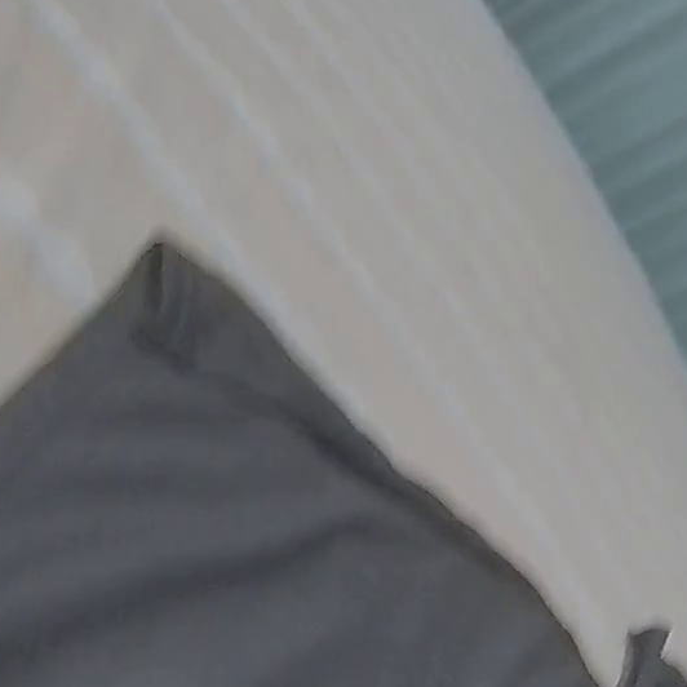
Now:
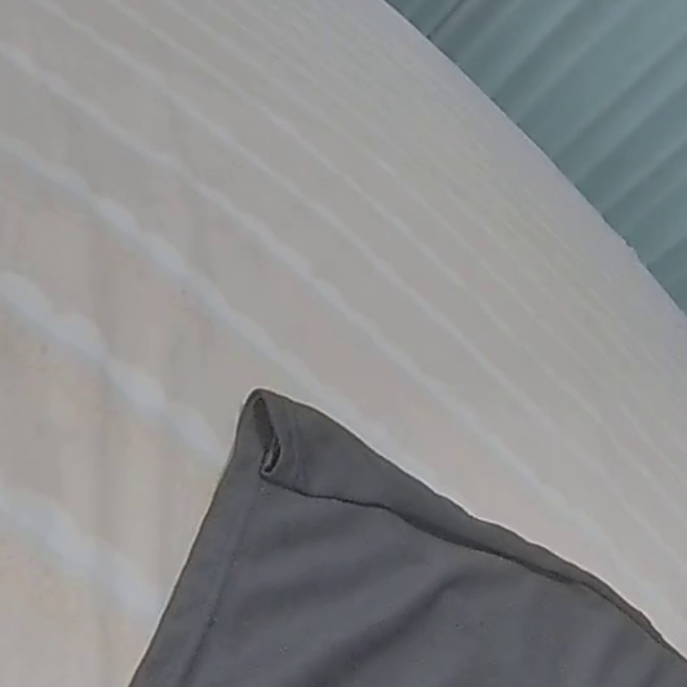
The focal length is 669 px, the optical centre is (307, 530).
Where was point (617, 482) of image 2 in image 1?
[576, 484]
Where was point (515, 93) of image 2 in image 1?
[567, 94]
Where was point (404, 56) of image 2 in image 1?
[459, 14]
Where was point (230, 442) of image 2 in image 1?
[107, 287]
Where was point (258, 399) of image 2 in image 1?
[158, 249]
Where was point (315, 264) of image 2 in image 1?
[287, 144]
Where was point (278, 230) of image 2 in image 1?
[253, 97]
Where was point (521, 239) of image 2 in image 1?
[532, 216]
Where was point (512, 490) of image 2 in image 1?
[454, 451]
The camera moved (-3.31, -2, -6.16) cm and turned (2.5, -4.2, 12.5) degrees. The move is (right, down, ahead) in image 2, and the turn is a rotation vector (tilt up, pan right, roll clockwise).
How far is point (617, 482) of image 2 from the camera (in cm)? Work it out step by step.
Match in image 1: (576, 484)
Lens distortion: too large to triangulate
Depth by eye ≈ 52.4 cm
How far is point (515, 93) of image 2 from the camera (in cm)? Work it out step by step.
Match in image 1: (567, 94)
Lens distortion: too large to triangulate
Depth by eye ≈ 137.9 cm
